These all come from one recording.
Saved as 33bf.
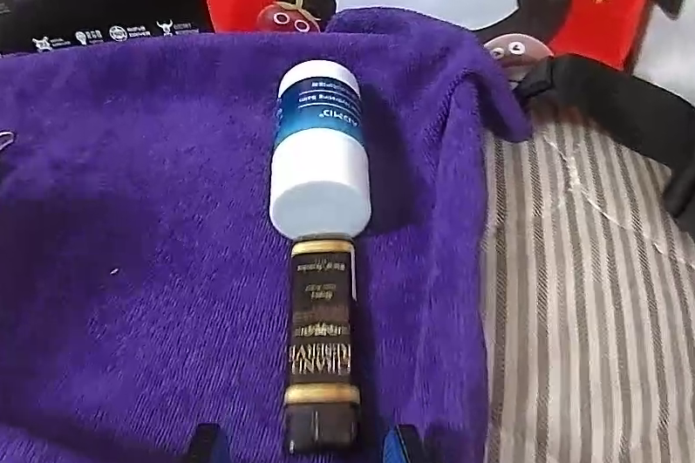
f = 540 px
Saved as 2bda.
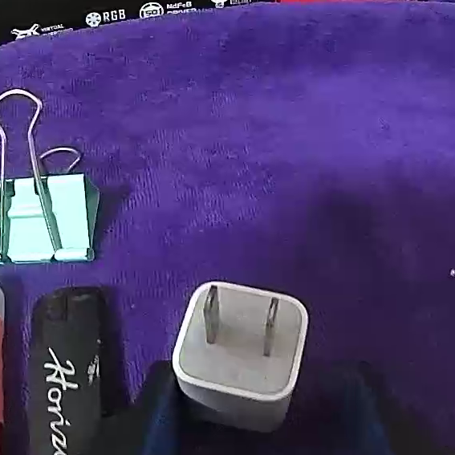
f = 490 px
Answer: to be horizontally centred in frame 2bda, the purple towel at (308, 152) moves left.
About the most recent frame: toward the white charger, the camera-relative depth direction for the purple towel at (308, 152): closer
